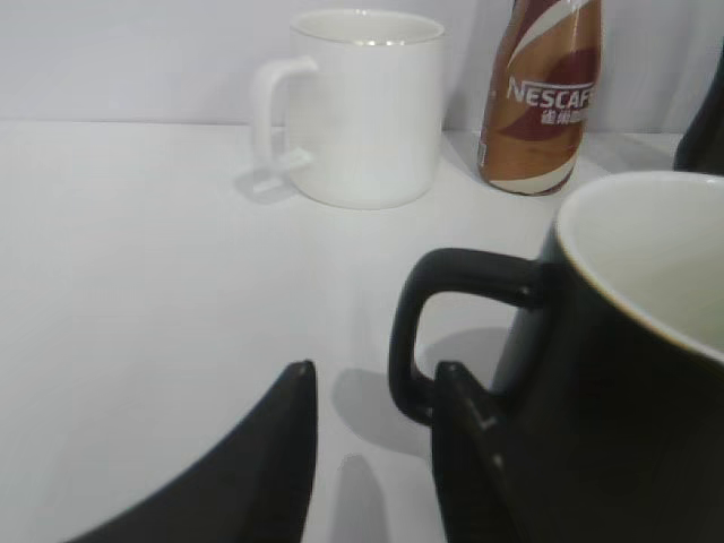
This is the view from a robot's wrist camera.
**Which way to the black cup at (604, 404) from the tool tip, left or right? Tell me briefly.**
Right, judging by the image.

